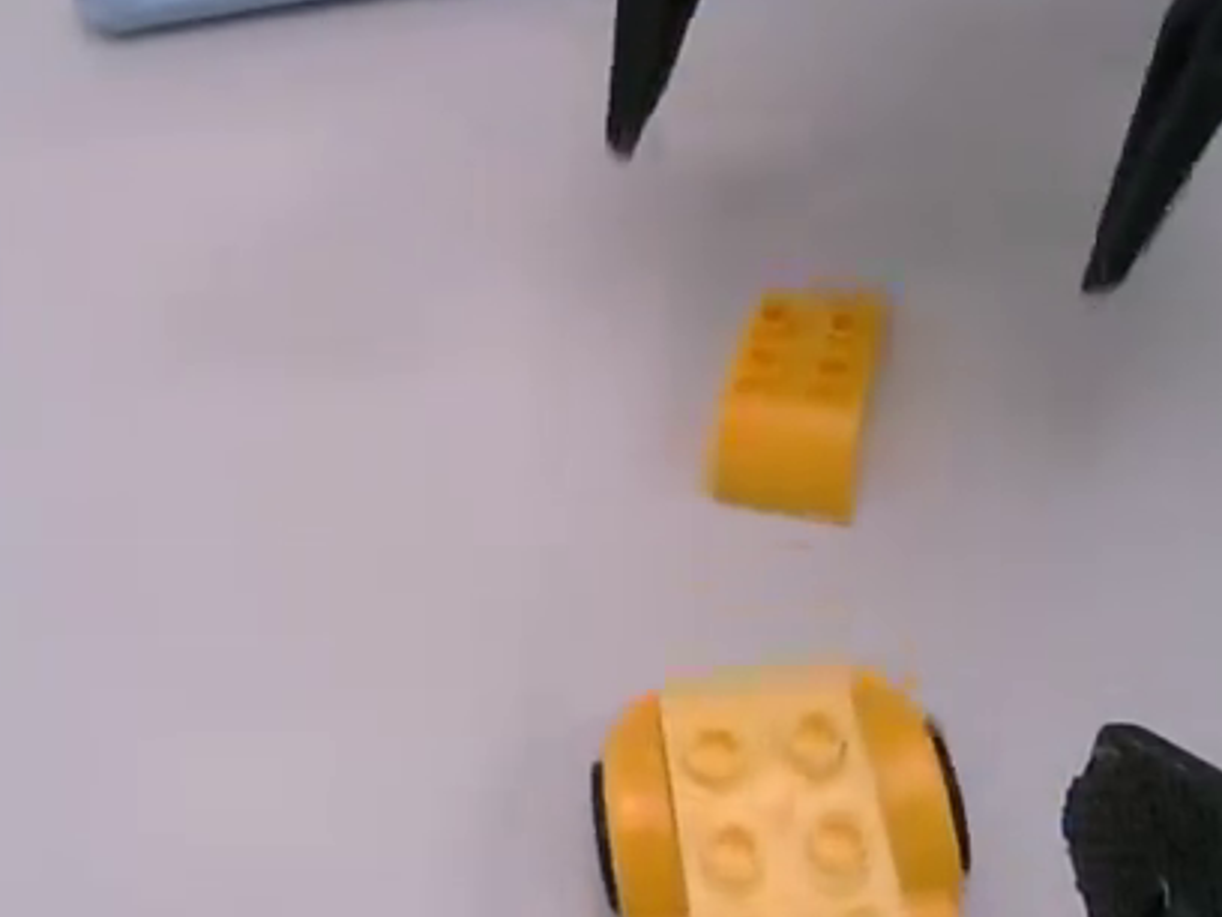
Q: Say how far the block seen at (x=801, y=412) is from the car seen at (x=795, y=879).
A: ~0.110m
